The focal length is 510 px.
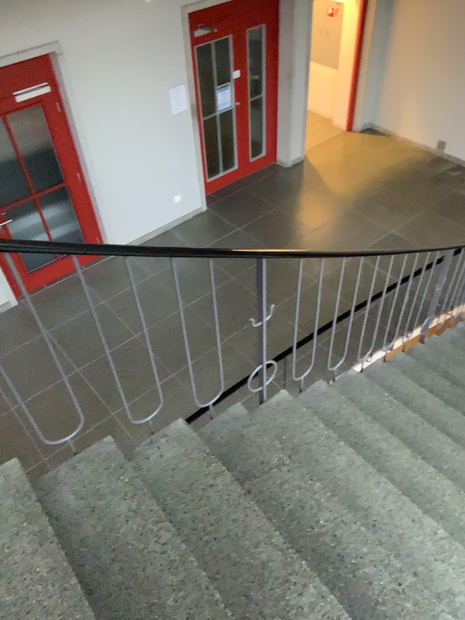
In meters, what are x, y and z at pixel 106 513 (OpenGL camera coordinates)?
(-0.40, -0.68, -1.65)

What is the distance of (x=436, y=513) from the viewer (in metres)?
2.15

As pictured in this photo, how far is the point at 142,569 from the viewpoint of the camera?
1523 mm

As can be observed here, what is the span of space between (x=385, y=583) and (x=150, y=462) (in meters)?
0.93

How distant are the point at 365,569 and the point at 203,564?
59 centimetres

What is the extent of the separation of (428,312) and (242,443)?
6.26 ft

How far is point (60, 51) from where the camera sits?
4.69 meters

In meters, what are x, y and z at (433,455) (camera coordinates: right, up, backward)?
(0.99, -0.74, -2.51)

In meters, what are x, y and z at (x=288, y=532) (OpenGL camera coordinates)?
(0.21, -0.85, -1.89)

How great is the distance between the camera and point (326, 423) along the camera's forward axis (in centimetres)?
254

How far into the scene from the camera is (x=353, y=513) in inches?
80.0

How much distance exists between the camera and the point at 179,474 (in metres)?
1.90

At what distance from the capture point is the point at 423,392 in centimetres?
306

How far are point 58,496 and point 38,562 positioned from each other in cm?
31

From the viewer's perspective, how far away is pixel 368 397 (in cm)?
290

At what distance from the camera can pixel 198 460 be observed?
1955 mm
